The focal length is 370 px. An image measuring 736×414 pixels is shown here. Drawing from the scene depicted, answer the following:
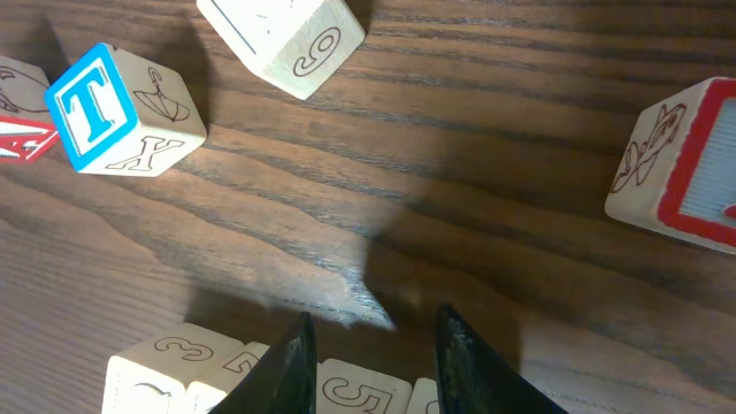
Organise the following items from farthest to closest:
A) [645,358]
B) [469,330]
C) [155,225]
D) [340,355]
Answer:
[155,225] → [340,355] → [645,358] → [469,330]

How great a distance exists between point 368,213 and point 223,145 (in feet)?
0.196

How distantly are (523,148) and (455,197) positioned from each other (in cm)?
2.3

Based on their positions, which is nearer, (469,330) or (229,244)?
(469,330)

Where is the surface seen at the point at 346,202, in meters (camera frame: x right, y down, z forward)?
(-0.006, -0.001, 0.122)

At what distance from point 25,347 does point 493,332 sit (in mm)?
203

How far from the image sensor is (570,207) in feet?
0.336

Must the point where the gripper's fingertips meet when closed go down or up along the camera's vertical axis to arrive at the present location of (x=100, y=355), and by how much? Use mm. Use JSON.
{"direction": "down", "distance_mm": 29}

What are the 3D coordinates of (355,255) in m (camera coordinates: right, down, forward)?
(-0.003, 0.016, 0.121)

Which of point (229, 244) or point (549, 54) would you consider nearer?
point (549, 54)

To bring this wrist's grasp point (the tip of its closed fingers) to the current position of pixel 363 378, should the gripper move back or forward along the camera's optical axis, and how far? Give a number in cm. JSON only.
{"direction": "forward", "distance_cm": 2.1}

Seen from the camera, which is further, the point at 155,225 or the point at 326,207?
the point at 155,225

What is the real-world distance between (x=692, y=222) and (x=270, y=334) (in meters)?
0.121

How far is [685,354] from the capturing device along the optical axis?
0.096m

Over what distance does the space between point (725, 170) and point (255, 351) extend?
130mm

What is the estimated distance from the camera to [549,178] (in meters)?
0.104

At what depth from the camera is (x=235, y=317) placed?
0.135 m

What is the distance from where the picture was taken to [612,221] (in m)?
0.100

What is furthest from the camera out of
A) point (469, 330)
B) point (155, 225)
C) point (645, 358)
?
point (155, 225)

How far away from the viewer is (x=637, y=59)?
0.318ft

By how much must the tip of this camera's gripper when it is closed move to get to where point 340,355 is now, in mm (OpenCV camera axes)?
(-8, 15, 29)

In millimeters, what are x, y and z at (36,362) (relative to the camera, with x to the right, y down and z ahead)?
(-148, 71, 167)

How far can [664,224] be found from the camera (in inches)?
2.79

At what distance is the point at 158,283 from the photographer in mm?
145

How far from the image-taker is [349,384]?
0.111 m

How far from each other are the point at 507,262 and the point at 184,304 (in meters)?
0.117

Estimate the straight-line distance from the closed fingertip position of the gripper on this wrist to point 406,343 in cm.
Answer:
2.7
